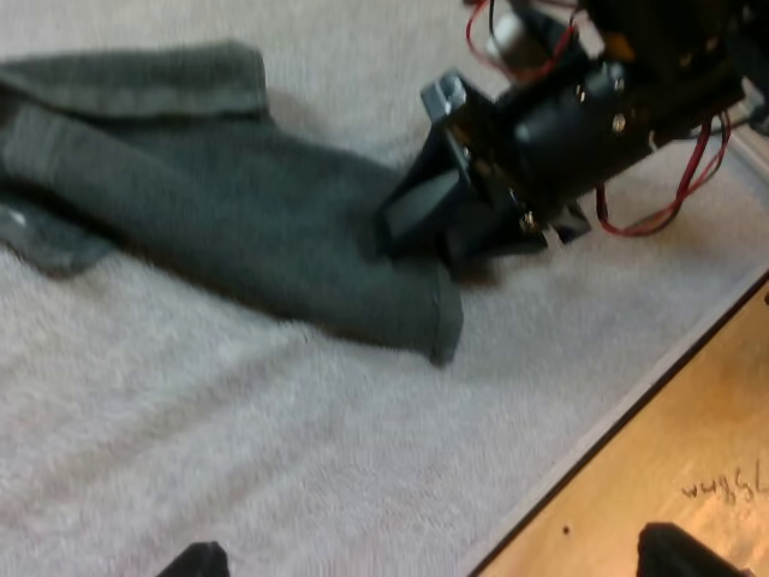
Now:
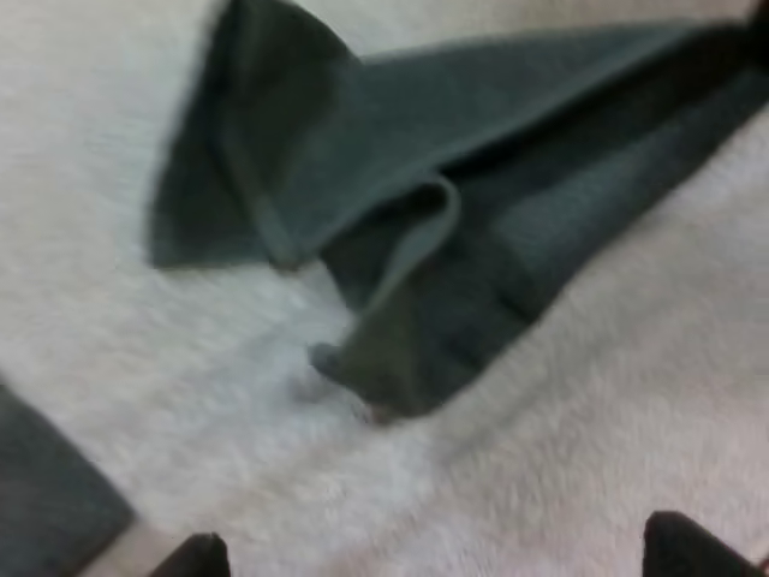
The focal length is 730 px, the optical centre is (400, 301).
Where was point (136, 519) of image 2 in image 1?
out of view
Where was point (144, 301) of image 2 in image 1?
out of view
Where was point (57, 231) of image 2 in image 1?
out of view
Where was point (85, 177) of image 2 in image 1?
out of view
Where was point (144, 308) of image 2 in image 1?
out of view
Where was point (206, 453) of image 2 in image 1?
out of view
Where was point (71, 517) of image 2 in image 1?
out of view
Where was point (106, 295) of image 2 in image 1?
out of view
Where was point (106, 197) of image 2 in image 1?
out of view
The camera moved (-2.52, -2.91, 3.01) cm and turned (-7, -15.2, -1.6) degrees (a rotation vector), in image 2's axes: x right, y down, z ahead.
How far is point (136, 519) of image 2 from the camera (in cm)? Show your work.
In image 1: out of view, so can't triangulate
Estimated depth ≈ 27.8 cm
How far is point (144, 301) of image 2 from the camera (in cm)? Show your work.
In image 1: out of view, so can't triangulate
Estimated depth ≈ 30.7 cm
